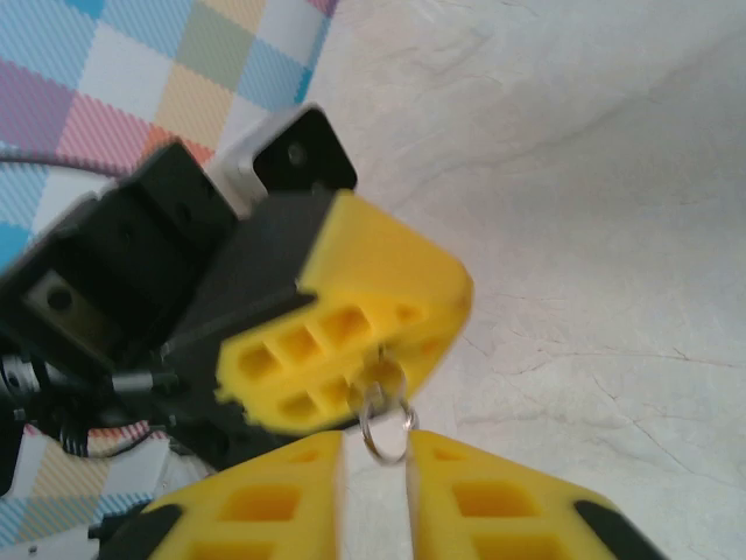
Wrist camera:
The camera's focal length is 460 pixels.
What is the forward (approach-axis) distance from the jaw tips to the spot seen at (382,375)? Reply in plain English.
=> Roughly 2.4 centimetres.
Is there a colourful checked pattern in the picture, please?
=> Yes, there is a multicoloured checked pattern in the upper left and along the left side.
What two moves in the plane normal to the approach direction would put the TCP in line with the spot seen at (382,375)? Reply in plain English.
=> I'd say 0.2 centimetres to the right and 0.2 centimetres up.
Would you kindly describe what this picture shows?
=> A wrist or gripper camera view shows yellow gripper fingers near a small metal ring, with another black and yellow robotic gripper beside it, above a pale marbled surface and a colourful checked cloth or covering.
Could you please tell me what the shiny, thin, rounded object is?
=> It appears to be a small metal ring.
